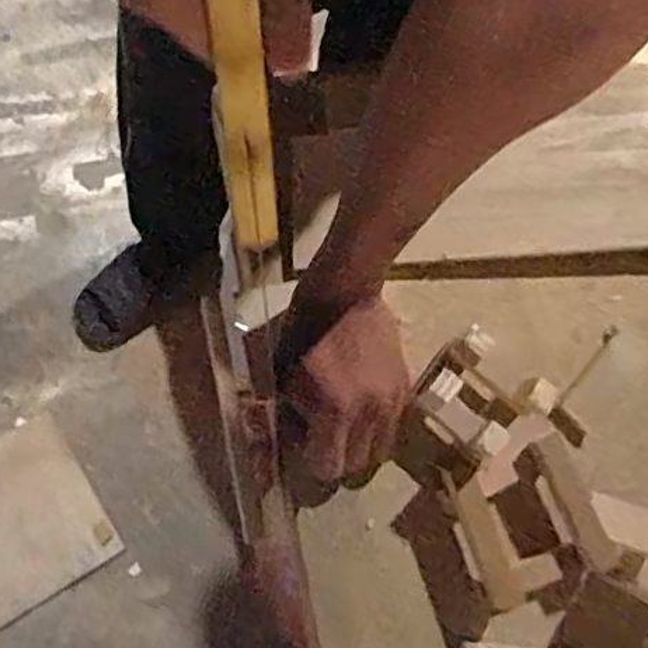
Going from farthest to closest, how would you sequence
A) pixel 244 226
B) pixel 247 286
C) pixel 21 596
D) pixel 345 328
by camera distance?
pixel 21 596, pixel 247 286, pixel 345 328, pixel 244 226

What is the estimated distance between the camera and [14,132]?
4.286 feet

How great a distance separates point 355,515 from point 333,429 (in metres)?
0.072

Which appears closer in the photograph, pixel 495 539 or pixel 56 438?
pixel 495 539

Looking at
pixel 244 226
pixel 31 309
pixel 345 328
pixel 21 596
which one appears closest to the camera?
pixel 244 226

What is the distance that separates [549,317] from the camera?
0.600 metres

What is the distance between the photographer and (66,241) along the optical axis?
1.302 meters

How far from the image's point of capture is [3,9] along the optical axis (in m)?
1.359

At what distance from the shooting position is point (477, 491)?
1.756ft

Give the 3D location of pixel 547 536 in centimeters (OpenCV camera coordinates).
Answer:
(14.5, 13.8, 54.8)

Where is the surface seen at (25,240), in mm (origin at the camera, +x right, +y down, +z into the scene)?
(-512, -143, 1293)

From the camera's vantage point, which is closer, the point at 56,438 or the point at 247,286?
the point at 247,286

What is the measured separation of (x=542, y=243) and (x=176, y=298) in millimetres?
814

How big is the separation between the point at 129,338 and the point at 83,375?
0.096 meters

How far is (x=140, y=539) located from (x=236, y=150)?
1007mm

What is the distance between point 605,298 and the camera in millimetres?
597

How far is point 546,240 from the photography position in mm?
588

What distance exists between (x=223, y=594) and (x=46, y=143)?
2.647 ft

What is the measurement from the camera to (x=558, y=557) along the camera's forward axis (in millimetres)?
545

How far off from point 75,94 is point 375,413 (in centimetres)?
107.4

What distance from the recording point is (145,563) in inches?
47.71

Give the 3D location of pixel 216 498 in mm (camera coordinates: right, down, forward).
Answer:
(-174, 279, 1266)

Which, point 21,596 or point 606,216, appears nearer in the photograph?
point 606,216
